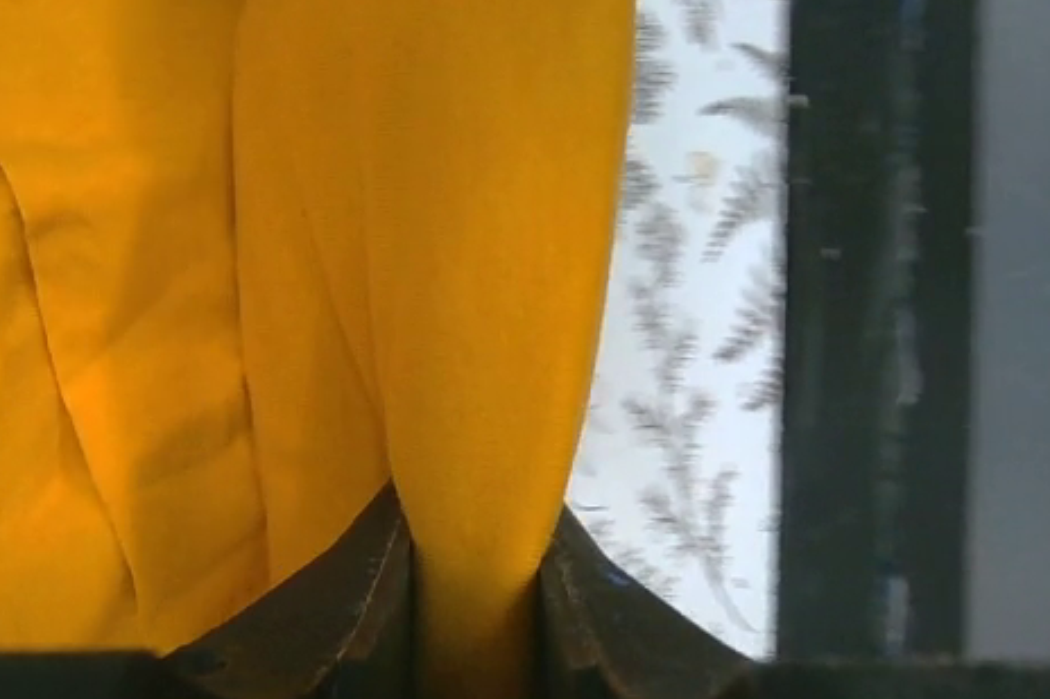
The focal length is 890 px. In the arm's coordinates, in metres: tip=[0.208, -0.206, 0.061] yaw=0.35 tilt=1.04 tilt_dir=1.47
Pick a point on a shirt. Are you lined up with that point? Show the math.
Shirt: pixel (458, 254)
Spot straight below the gripper: (341, 483)
Gap right in the image ≈ -0.023 m (as if seen from straight overhead; perspective puts the point's pixel right of the landing spot)
Gap up in the image ≈ 0.036 m
Image right, in the arm's axes = (cos(yaw), sin(yaw)) = (cos(0.35), sin(0.35)) = (0.939, 0.343)
Image up, in the arm's axes = (-sin(yaw), cos(yaw)) = (-0.343, 0.939)
Move = gap right × image right + gap up × image up = -0.023 × (0.939, 0.343) + 0.036 × (-0.343, 0.939) = (-0.034, 0.026) m
New position = tip + move = (0.208, -0.206) + (-0.034, 0.026) = (0.174, -0.180) m
Distance to move = √((-0.034)² + 0.026²) = 0.043 m
Lined up (within 0.02 m)? 0.043 ≥ 0.02, so no
